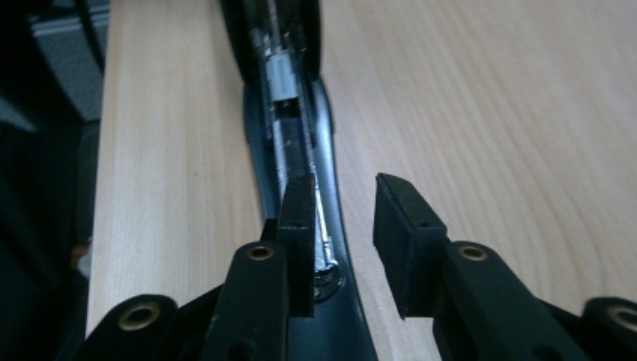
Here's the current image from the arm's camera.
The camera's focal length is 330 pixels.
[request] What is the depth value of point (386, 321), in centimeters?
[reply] Point (386, 321) sits about 15.7 cm away.
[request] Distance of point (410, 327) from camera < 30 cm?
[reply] yes
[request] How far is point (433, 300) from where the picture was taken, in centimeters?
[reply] Estimated at 7.6 cm.
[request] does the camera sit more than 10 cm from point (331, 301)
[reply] yes
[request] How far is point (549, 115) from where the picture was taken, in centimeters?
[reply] Depth: 20.4 cm.
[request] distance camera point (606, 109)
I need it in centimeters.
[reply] Estimated at 20.5 cm.
